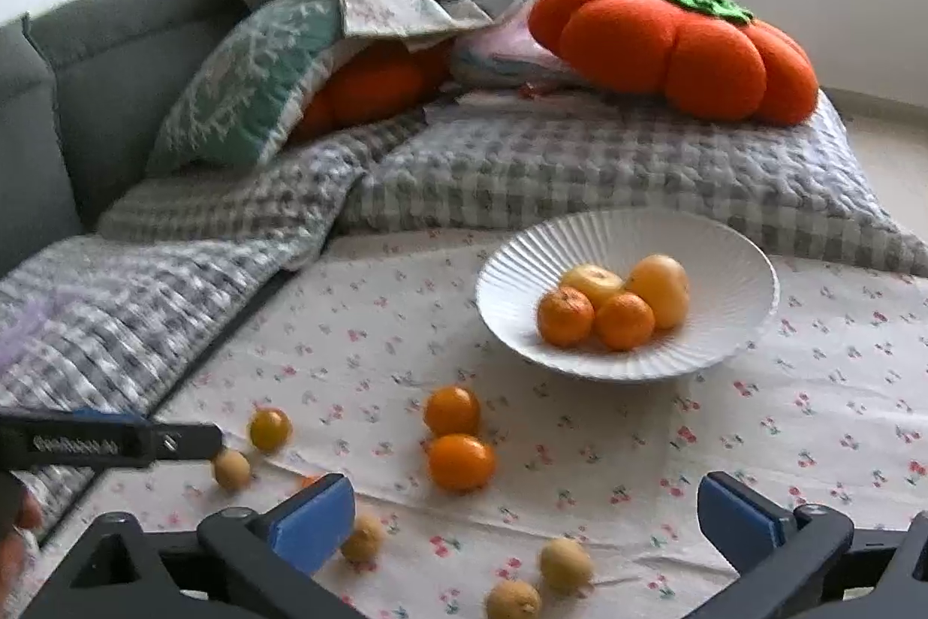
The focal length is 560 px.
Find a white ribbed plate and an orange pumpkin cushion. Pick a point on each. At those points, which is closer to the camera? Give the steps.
White ribbed plate: at (732, 277), depth ≈ 38.9 cm
Orange pumpkin cushion: at (628, 33), depth ≈ 50.8 cm
Depths: 38.9 < 50.8
Closer: white ribbed plate
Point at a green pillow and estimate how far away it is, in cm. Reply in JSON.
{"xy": [248, 94], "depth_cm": 57.3}
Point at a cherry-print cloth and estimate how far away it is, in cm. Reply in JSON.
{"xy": [887, 396], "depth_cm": 32.5}
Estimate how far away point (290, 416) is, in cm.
38.1
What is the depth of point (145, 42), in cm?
74.0
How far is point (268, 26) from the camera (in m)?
0.601
